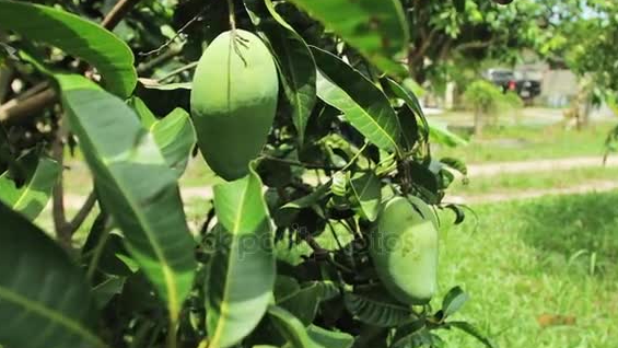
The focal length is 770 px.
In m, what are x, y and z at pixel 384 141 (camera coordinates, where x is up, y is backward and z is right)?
(0.03, -0.65, 0.06)

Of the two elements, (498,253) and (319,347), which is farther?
(498,253)

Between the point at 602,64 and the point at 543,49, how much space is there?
13.0 inches

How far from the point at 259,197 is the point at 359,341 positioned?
0.54 metres

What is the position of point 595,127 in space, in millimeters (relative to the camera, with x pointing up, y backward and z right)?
(633, -10453, 3903)

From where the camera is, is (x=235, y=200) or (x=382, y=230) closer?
(x=235, y=200)

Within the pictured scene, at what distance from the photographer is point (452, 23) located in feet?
9.98

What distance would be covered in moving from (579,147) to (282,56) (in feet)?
26.5

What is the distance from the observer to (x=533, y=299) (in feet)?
7.78

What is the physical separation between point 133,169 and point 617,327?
6.69ft

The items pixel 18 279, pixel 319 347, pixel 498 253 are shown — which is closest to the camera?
pixel 18 279

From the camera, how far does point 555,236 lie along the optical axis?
3.28 metres

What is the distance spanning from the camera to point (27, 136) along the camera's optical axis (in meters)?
1.77

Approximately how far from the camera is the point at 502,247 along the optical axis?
10.3 ft

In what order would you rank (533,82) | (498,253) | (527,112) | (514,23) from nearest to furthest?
(498,253) < (514,23) < (527,112) < (533,82)

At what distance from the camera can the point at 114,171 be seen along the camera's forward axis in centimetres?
34

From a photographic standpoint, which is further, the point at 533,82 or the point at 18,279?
the point at 533,82

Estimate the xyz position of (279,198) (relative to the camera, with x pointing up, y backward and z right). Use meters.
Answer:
(-0.03, -1.03, -0.04)

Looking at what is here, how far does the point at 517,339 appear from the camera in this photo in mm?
1891

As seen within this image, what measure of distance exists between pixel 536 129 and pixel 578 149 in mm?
2579

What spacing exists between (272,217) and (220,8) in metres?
0.28

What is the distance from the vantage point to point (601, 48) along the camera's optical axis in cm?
364

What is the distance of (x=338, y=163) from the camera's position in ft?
3.29
